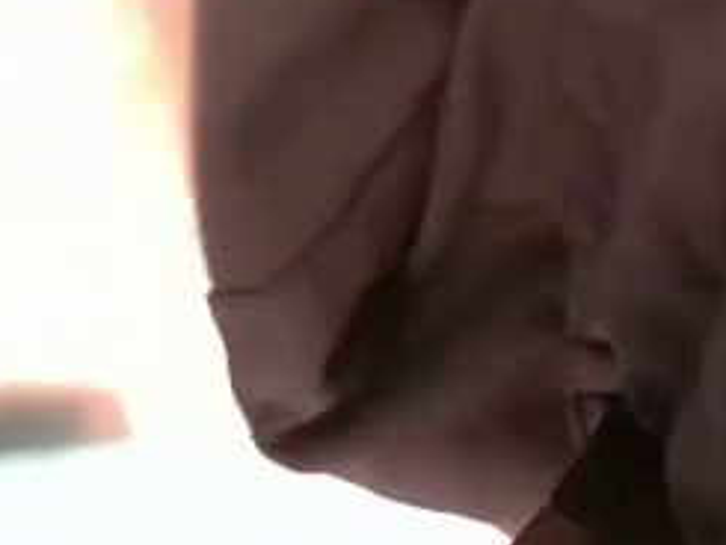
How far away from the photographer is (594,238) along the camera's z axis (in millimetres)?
105

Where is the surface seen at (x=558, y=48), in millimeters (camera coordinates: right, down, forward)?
(21, -24, 103)

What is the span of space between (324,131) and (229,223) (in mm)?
15

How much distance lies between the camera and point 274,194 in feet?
0.371

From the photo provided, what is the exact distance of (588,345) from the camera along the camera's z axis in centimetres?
10.9

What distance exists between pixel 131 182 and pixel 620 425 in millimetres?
60

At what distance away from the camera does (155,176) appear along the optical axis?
4.45 inches

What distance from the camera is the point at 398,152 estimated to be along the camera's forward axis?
0.367 ft

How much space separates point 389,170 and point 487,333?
0.89 inches

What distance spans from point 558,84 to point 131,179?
47 millimetres

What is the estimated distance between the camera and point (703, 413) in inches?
3.40

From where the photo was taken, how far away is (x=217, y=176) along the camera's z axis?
0.112 meters

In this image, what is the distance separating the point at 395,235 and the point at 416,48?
2.2 cm

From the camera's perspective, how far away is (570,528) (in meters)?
0.068

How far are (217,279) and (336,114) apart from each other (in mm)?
24

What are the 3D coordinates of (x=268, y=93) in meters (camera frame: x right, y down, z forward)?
(-0.010, -0.019, 0.108)

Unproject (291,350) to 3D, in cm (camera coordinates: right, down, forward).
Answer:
(-0.8, 0.9, 12.0)

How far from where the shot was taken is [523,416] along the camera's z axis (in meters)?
0.117
